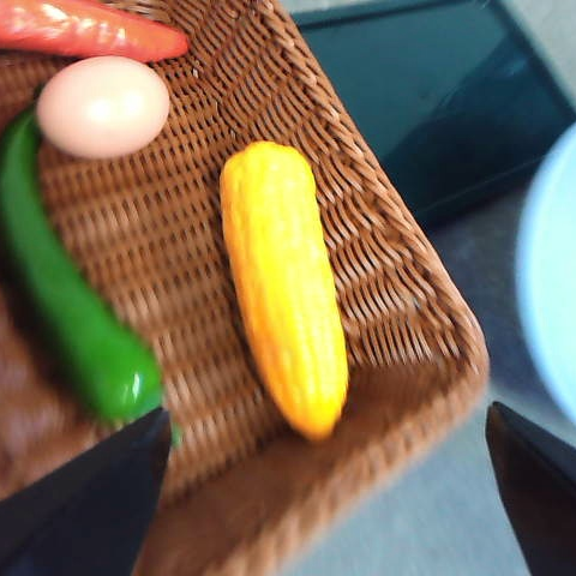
Imagine showing someone this image flipped left-to-right; which object would they see farther right, the green pepper seen at (64, 300) or the corn?

the green pepper

In a selfie-style mirrored version of this photo, is the egg seen at (105, 107) on the left side?

no

To set a block down between the green pepper seen at (64, 300) and the corn in the image, which side of the corn should it go on, left or right?

left

Should a rope on the carrot be pulled rightwards to centre it in the frame?

yes

Where should a highlight box go to cover the carrot, left or right?

left

